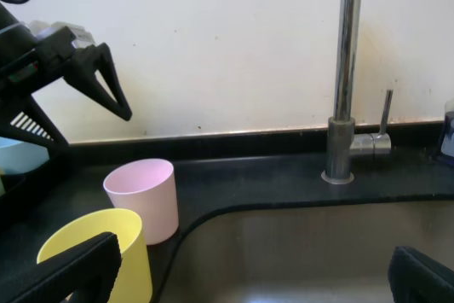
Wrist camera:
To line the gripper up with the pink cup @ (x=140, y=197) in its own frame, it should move 0.120 m to the left and 0.099 m down.
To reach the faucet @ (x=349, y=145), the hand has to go right.
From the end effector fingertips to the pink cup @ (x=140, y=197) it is 0.221 m.
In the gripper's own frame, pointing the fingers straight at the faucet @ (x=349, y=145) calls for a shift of 0.129 m to the right and 0.099 m down.
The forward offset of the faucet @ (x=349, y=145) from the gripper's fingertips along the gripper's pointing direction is 0.283 m.
